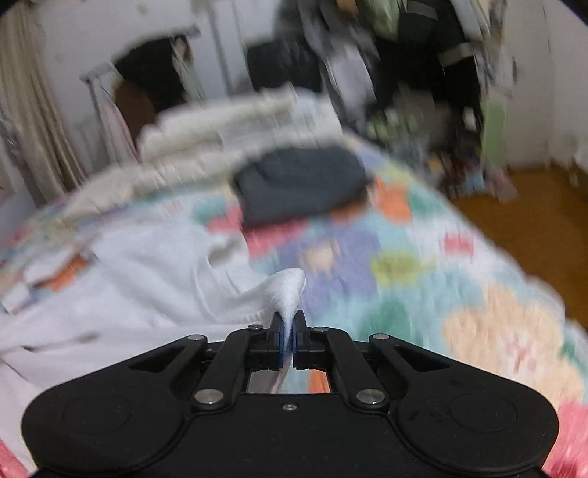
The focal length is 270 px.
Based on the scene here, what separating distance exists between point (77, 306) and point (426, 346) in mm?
432

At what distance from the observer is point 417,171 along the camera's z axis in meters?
1.43

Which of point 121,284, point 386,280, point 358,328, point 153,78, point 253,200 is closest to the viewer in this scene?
point 358,328

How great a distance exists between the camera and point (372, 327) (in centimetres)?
23.4

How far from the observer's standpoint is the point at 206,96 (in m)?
1.26

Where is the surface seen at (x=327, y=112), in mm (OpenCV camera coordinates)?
(84, -316, 541)

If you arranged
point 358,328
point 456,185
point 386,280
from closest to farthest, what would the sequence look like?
point 358,328
point 386,280
point 456,185

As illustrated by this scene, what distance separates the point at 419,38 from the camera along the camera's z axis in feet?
2.73

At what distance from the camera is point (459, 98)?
109.5 centimetres

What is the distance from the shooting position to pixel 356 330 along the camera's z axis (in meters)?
0.24

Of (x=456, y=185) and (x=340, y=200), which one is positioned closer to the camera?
(x=340, y=200)

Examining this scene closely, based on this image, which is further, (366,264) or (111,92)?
(111,92)

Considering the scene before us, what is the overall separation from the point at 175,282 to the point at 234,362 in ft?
0.89

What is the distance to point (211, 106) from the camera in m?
0.57

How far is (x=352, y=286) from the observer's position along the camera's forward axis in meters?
0.28

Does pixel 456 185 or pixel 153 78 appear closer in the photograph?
pixel 153 78

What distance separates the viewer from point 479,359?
0.590 ft

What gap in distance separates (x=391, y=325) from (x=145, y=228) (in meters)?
0.42

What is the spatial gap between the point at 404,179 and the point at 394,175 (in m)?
0.02

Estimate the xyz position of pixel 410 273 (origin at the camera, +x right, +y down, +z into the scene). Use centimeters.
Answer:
(13.1, 1.9, 27.5)

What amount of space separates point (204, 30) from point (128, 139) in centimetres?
73.3

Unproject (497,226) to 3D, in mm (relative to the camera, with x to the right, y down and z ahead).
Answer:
(1140, -163, 1179)

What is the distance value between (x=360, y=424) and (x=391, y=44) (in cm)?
146.3
